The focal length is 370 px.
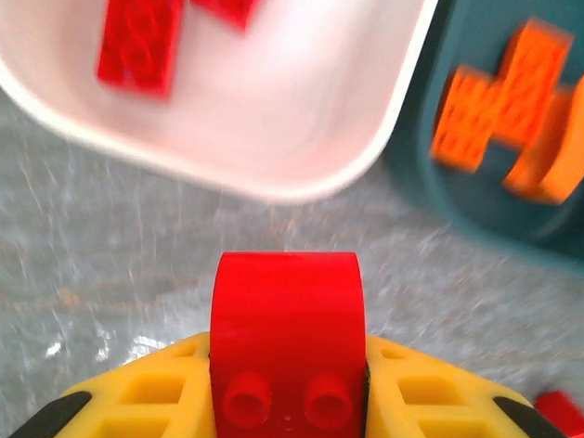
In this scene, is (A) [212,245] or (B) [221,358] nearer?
(B) [221,358]

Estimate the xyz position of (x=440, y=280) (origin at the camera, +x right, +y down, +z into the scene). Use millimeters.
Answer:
(96, 40, 237)

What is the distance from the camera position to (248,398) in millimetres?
71

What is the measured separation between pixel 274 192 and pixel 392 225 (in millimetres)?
107

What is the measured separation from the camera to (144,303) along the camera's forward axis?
0.671ft

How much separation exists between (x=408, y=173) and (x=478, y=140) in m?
0.060

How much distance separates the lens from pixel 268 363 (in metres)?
0.072

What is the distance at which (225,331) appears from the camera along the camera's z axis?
0.073m

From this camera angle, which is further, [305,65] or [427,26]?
[305,65]

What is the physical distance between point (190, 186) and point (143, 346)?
9.6 centimetres

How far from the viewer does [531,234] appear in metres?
0.239

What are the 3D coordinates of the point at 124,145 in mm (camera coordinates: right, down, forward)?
(-63, -28, 135)

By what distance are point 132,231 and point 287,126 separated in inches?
4.10

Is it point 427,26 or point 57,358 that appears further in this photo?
point 57,358

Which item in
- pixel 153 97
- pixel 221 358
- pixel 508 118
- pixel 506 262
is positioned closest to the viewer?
pixel 221 358

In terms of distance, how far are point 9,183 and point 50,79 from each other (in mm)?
72

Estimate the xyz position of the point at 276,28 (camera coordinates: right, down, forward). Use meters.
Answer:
(-0.009, -0.105, 0.200)

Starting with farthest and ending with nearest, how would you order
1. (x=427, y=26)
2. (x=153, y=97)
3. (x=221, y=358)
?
(x=153, y=97) → (x=427, y=26) → (x=221, y=358)

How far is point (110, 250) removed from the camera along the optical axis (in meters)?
0.199

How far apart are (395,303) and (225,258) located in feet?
0.568

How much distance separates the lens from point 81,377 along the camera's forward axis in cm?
20.2

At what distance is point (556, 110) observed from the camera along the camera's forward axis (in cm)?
21.7

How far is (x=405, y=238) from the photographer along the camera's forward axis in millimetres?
229
